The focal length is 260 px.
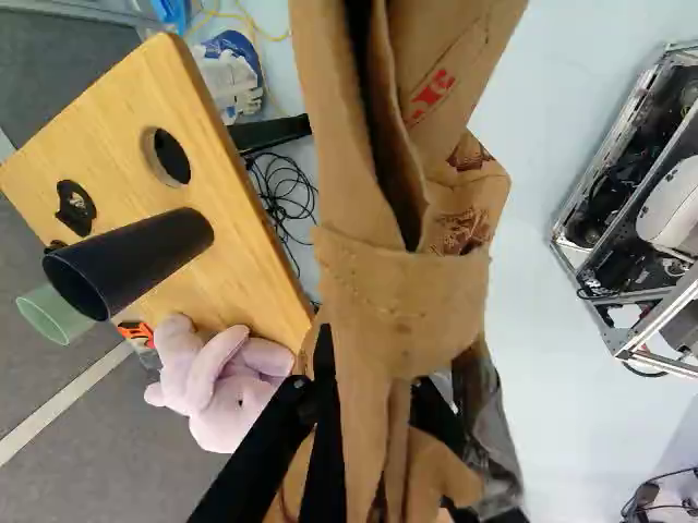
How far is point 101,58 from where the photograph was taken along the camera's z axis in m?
0.72

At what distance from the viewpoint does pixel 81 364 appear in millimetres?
631

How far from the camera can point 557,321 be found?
3.512 feet

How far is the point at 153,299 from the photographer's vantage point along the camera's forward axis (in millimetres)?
548

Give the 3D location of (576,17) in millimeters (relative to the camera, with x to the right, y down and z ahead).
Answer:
(545, -640, 624)

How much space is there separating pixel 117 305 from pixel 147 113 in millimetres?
239

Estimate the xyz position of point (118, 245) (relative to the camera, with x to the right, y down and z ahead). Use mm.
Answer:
(-265, -29, 283)

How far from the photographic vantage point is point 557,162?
79.8cm

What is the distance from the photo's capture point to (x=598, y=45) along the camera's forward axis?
0.64 m

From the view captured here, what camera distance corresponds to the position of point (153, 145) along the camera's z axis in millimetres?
362

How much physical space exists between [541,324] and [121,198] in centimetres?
138.1

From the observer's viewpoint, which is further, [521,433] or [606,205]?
[521,433]

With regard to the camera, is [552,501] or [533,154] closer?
[533,154]

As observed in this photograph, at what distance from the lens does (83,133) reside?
0.36 metres

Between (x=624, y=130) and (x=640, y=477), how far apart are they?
197.9 centimetres

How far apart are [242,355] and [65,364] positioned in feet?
1.72

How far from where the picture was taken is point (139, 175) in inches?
14.86

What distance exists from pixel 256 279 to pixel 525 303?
107.1cm

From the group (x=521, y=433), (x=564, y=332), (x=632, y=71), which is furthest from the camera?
(x=521, y=433)

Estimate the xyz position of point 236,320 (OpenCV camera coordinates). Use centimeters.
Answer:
(-23.9, 9.5, 50.5)

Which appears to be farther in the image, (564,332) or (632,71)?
(564,332)

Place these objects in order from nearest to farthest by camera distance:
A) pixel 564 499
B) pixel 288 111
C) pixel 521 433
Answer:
1. pixel 288 111
2. pixel 521 433
3. pixel 564 499

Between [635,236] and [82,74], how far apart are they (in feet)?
4.64
